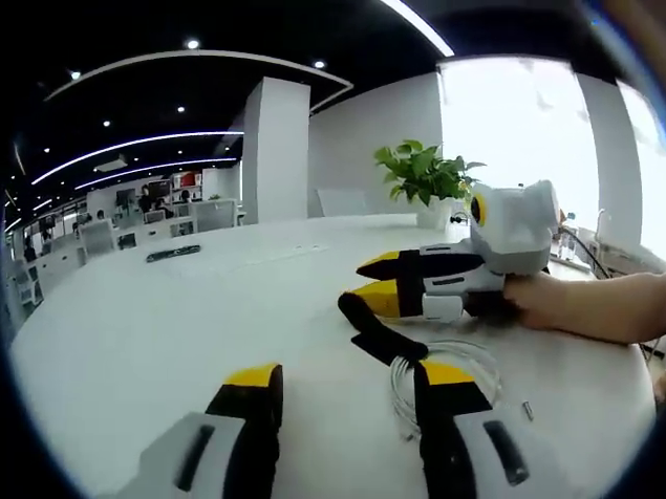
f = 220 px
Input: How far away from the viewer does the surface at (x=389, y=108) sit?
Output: ~244.0 centimetres.
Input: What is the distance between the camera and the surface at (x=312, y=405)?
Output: ~10.1 centimetres.
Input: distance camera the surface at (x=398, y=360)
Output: ~13.1 centimetres.
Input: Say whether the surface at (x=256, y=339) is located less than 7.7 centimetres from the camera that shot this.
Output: No.
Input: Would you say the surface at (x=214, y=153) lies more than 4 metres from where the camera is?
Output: Yes.
